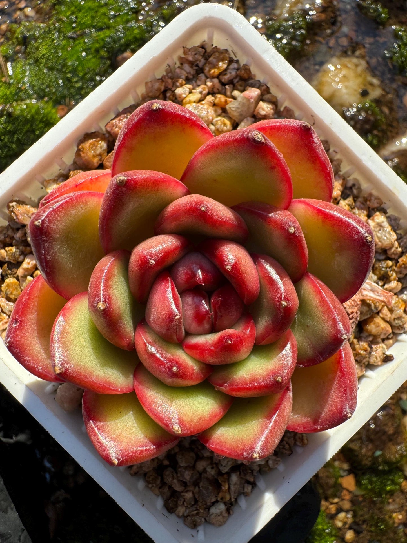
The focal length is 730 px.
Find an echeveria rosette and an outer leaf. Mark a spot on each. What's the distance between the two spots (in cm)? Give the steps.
Echeveria rosette: at (196, 288), depth ≈ 13.7 cm
Outer leaf: at (240, 170), depth ≈ 13.4 cm
Gap in the image plane ≈ 2.3 cm
Depth gap = 13.7 - 13.4 = 0.3 cm
Straight-line distance = √(gap in the image plane² + depth gap²) = √(2.3² + 0.3²) = 2.3 cm
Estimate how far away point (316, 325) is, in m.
0.136
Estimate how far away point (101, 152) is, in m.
0.175
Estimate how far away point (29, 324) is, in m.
0.142
